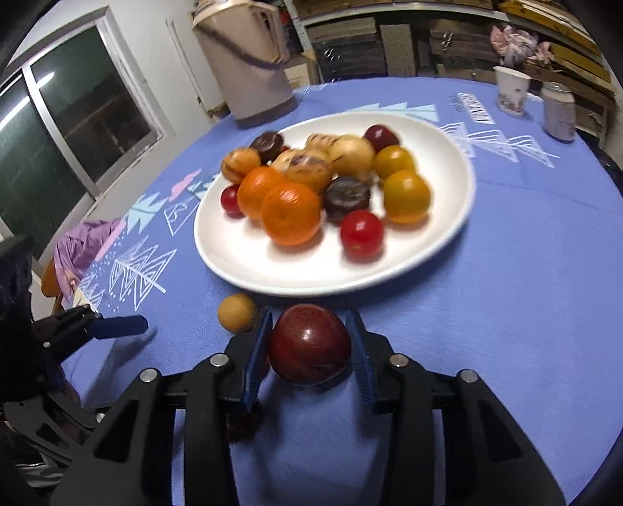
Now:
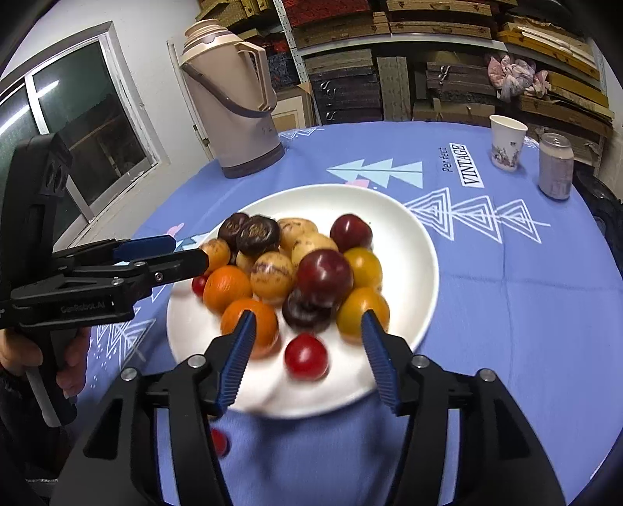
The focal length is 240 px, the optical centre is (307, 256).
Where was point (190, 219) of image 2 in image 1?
[207, 165]
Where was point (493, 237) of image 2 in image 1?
[510, 157]
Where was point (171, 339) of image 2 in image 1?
[200, 245]
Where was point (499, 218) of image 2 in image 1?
[512, 146]
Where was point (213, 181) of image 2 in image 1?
[225, 135]
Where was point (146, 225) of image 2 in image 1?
[161, 179]
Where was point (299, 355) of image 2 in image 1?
[355, 225]
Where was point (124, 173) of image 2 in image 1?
[129, 149]
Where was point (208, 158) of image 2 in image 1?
[214, 129]
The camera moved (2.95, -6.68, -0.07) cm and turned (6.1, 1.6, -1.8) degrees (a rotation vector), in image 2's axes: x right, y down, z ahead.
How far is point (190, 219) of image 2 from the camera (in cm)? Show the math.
Same point in image 1: (207, 165)
Lens distortion: too large to triangulate
Estimated depth ≈ 41.6 cm
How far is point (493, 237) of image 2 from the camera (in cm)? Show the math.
Same point in image 1: (510, 157)
Lens distortion: too large to triangulate
Estimated depth ≈ 20.7 cm
